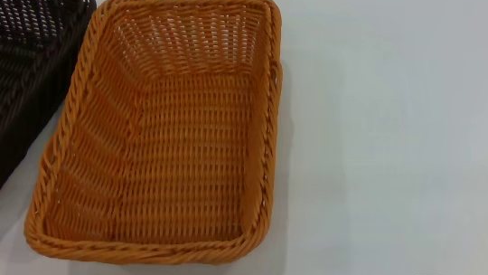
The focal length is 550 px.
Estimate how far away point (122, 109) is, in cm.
59.4
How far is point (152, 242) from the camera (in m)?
0.518
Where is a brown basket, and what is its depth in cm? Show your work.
Pixel: (157, 165)
Edges: (64, 110), (275, 145)
Apparent span = √((275 − 64)² + (145 − 110)²) = 214 px
Actual span ≈ 20.6 cm
Depth = focal length × actual span ÷ apparent span = 550 × 20.6 ÷ 214 = 52.9 cm
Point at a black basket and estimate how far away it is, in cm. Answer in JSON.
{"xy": [47, 11], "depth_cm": 65.4}
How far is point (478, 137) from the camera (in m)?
0.567
